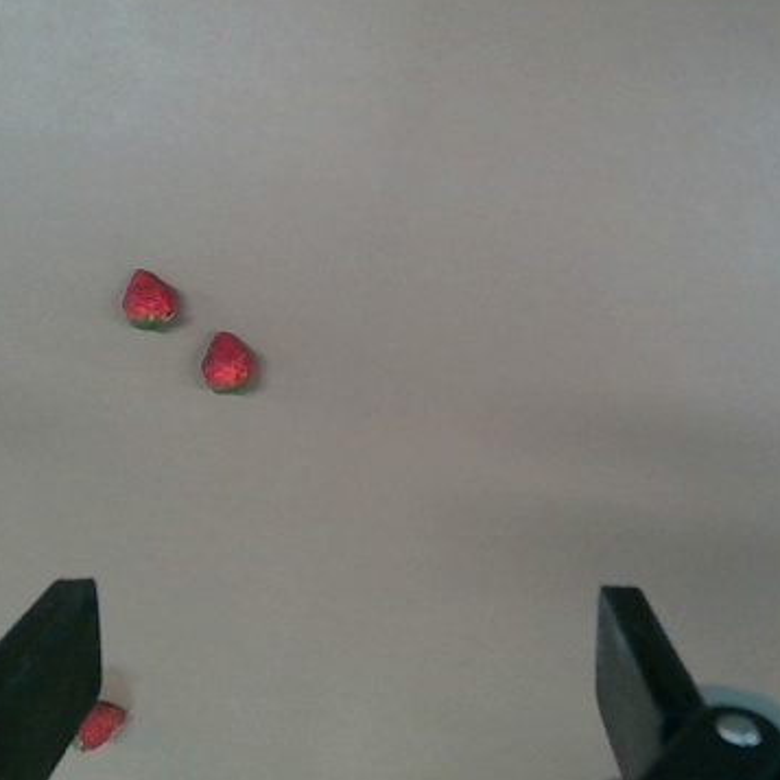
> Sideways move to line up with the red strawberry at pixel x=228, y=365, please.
Looks like 10.2 centimetres to the left.
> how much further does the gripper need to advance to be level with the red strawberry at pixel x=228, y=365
Around 37.3 centimetres forward.
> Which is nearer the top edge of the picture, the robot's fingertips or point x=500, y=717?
The robot's fingertips are nearer the top of the picture than point x=500, y=717.
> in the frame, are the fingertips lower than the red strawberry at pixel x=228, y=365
Yes.
